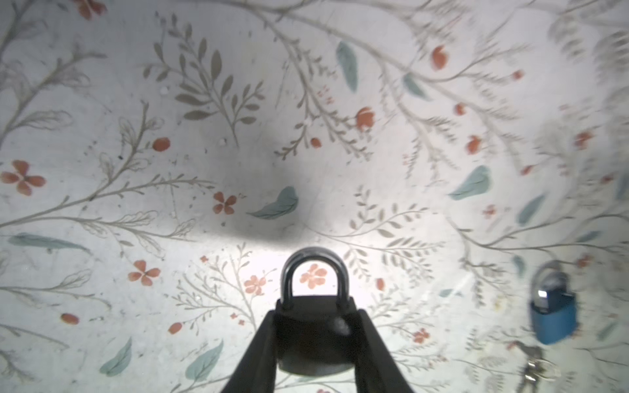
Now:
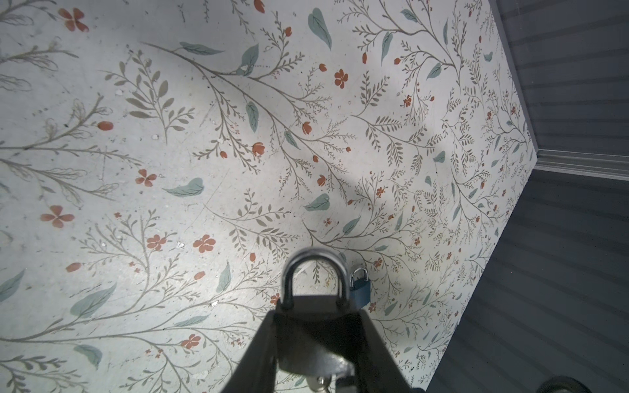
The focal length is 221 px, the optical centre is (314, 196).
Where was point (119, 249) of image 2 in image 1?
[215, 300]
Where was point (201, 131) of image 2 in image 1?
[279, 115]
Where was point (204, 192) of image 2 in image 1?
[300, 205]
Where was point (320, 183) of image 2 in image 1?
[472, 149]
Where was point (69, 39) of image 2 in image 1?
[90, 33]
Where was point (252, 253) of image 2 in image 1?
[378, 279]
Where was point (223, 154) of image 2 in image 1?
[315, 142]
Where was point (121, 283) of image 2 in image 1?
[227, 340]
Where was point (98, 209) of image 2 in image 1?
[181, 255]
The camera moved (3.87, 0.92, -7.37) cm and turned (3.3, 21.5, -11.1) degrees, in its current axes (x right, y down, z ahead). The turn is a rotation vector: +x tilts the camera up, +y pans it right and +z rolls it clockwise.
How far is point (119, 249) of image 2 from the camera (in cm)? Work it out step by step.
Same point in image 1: (215, 300)
Lens distortion: small, but non-square pixels can throw off triangulation
Depth by eye: about 16.7 cm
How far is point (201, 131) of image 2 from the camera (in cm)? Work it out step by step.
Same point in image 1: (279, 115)
Lens distortion: small
Without the rotation = (279, 115) rotated by (-3.3, -21.5, 11.1) degrees = (204, 106)
Parallax in y = 106 - 131 = -25 px
Pixels from centre = 106 - 196 = -90 px
Depth = (focal length * move down - pixels from centre * move ahead) / parallax = (221 * 0.92 - (-90) * (-7.37)) / (-25) = (203.32 - 663.3) / (-25) = -459.98 / (-25) = 18.4 cm
